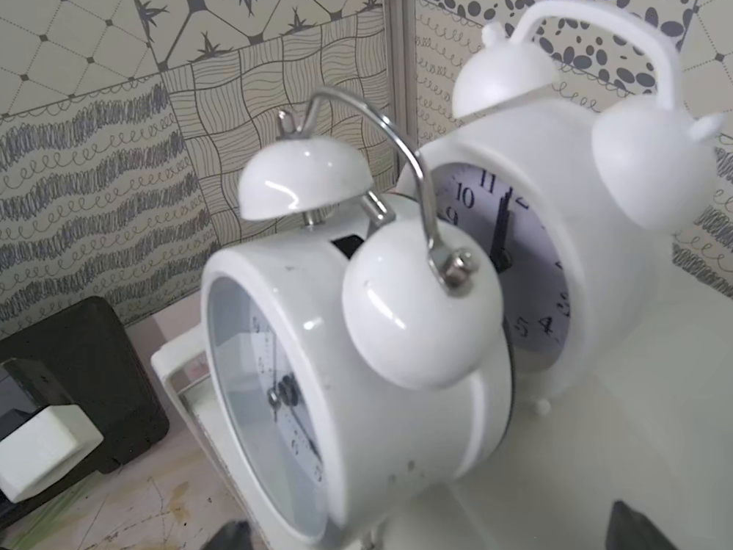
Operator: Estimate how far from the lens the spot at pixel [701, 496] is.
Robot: 148 mm.
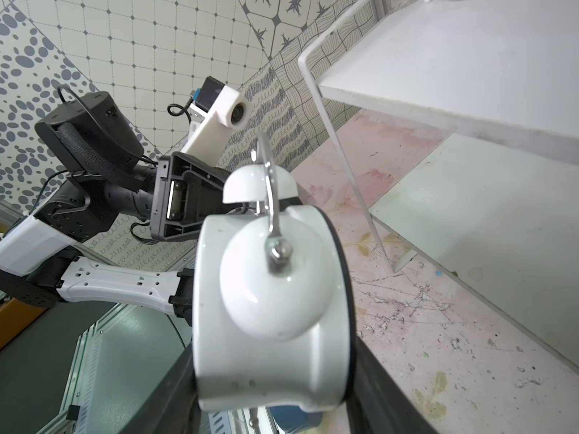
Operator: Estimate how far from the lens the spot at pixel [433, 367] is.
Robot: 339 mm.
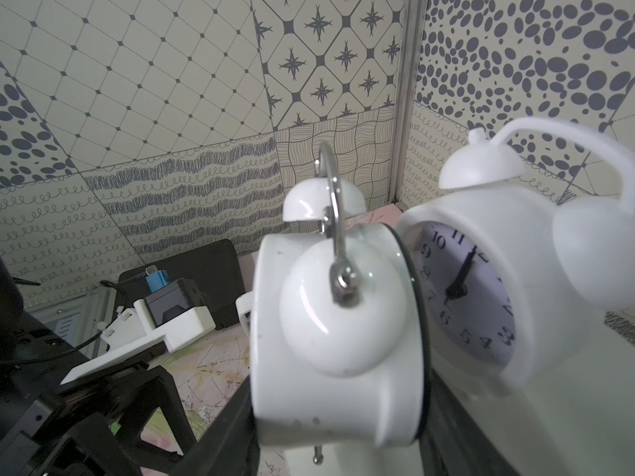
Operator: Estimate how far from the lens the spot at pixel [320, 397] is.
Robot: 76 mm.
